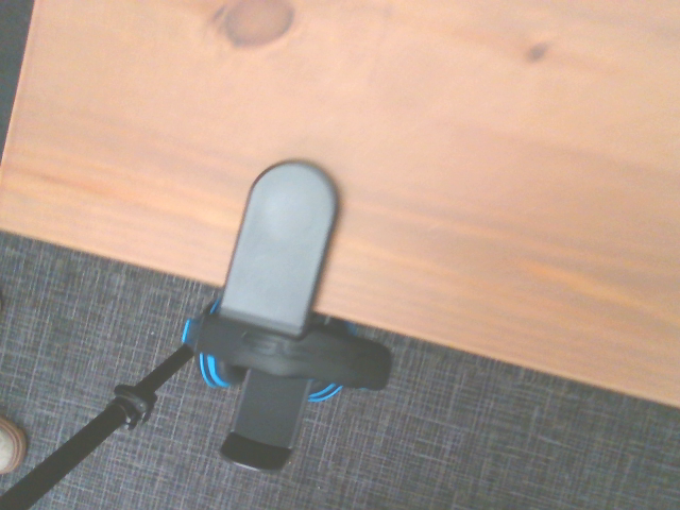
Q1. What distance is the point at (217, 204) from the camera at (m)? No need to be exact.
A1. 0.27 m.

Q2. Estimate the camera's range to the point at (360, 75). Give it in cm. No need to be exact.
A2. 26 cm.

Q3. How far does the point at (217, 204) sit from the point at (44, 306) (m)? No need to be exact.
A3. 0.92 m.

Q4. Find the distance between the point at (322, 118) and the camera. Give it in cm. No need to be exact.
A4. 27 cm.

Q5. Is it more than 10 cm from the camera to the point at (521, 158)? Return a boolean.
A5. True

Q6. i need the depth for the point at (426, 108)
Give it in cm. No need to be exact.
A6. 26 cm.

